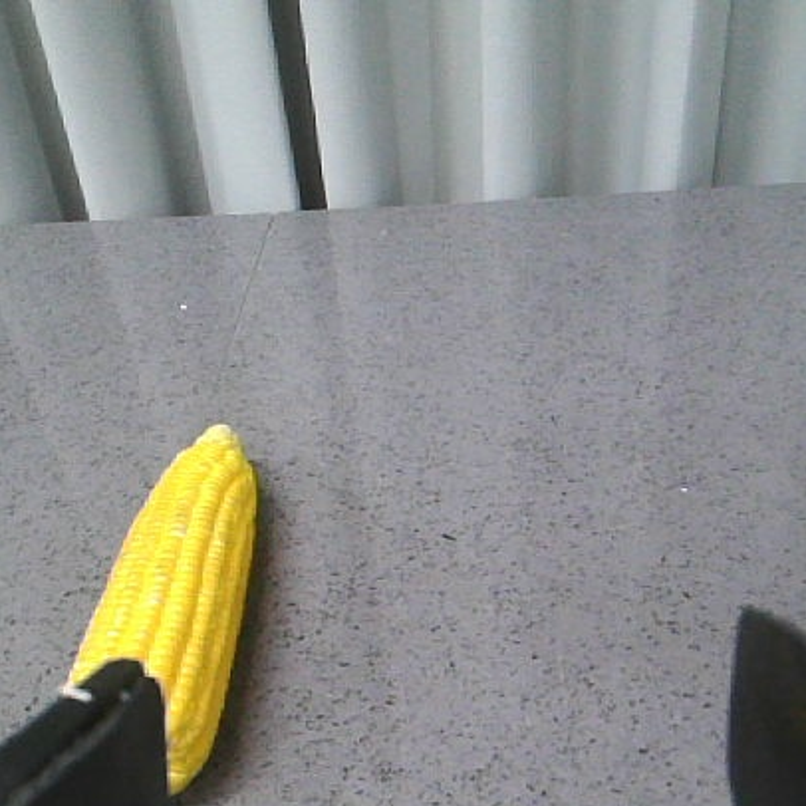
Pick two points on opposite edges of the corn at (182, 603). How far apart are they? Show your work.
True span ≈ 4.7 cm
Edge pixels: (110, 580), (240, 623)
Span in pixels = √((240 - 110)² + (623 - 580)²) = 137 px
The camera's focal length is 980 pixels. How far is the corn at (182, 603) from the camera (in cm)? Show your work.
Depth = focal length × true span / span in pixels = 980 × 4.7 / 137 = 33.6 cm
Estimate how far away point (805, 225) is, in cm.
63.3
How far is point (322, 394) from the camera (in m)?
0.51
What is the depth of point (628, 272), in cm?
59.6
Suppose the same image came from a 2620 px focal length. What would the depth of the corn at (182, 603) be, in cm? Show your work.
Depth = focal length × true span / span in pixels = 2620 × 4.7 / 137 = 89.9 cm
